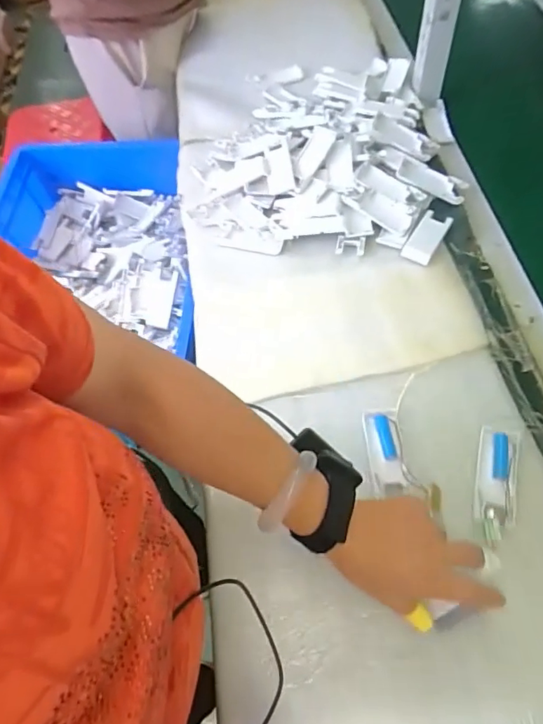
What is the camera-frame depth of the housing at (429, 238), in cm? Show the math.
Opposite edges: (447, 217), (419, 265)
Real size parallel to the image plane: about 7.8 cm
Size in the image = sqrt((447 - 419)^2 + (265 - 217)^2) = 56 px
Focal length: about 490 px
Distance from the camera = focal length * real size / size in the image = 490 * 7.8 / 56 = 68.2 cm
